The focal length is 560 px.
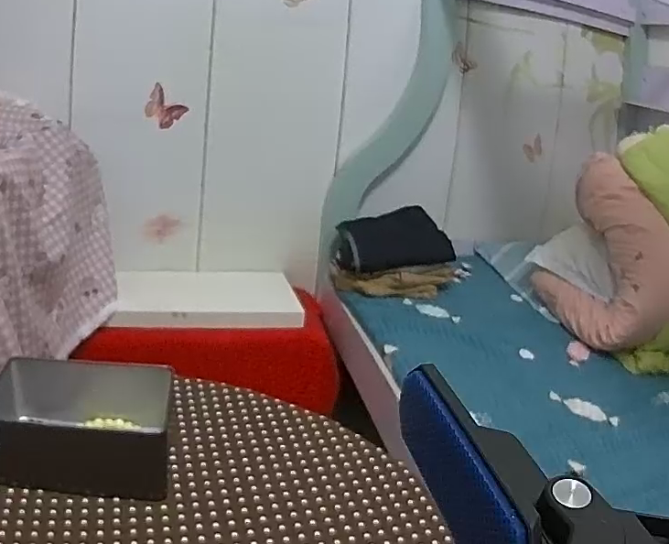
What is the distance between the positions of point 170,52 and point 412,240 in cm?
86.9

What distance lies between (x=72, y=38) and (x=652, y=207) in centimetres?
165.5

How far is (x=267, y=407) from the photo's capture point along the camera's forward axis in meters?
0.537

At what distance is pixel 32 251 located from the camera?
101.5cm

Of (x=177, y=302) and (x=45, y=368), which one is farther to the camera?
(x=177, y=302)

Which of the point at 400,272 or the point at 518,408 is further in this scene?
the point at 400,272

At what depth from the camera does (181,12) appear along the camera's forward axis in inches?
56.62

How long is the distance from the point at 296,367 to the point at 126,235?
0.646 metres

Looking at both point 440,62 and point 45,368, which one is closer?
point 45,368

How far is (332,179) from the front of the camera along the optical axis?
5.713 feet

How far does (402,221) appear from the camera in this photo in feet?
5.415

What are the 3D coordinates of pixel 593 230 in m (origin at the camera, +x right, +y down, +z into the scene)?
(0.765, -0.104, 1.527)

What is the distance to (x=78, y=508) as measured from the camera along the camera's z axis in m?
0.365

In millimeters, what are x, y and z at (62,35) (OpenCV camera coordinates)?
(-740, -672, 1358)

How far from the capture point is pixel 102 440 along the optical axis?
36.2cm

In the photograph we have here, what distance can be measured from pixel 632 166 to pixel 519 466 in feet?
5.206

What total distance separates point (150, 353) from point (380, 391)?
1.909 ft

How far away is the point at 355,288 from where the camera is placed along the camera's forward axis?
1587 millimetres

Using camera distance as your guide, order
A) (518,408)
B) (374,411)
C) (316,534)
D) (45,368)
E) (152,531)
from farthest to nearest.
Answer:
(374,411) → (518,408) → (45,368) → (316,534) → (152,531)

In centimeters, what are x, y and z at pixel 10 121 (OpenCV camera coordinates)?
(-79.5, -37.7, 120.6)

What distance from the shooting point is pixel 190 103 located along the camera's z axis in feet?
5.050

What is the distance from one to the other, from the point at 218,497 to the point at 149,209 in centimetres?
134.0

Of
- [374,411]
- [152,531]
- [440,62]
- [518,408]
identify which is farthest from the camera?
[440,62]
